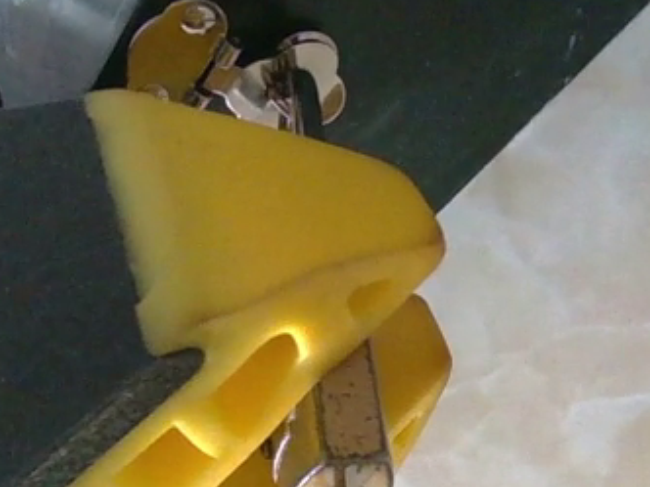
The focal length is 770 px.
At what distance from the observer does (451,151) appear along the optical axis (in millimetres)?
164

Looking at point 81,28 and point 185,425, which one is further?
point 81,28

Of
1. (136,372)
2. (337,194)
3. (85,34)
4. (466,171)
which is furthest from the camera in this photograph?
(466,171)

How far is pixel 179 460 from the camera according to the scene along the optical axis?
0.248ft

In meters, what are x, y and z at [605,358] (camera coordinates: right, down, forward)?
(0.052, 0.021, 0.140)

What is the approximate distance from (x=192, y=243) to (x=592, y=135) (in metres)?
0.105

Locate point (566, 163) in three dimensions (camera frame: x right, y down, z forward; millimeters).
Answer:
(49, -16, 155)

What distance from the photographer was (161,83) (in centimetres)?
12.4

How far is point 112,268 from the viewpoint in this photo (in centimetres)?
7.1

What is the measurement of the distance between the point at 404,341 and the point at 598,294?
49 mm

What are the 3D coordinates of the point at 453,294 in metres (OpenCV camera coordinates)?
(0.029, 0.012, 0.174)

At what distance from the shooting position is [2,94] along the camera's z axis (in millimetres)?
180

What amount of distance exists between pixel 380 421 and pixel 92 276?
0.113 feet

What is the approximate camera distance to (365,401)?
8.4 cm

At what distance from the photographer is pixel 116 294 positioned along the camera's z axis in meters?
0.069

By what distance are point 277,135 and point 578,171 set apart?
8.5 cm

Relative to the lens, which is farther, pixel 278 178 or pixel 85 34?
pixel 85 34

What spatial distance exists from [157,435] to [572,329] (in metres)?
0.101

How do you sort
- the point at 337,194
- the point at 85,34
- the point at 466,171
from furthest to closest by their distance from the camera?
the point at 466,171 → the point at 85,34 → the point at 337,194

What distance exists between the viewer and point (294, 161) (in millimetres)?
86

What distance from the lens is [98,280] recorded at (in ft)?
0.232

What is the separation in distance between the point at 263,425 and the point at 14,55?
0.132 meters
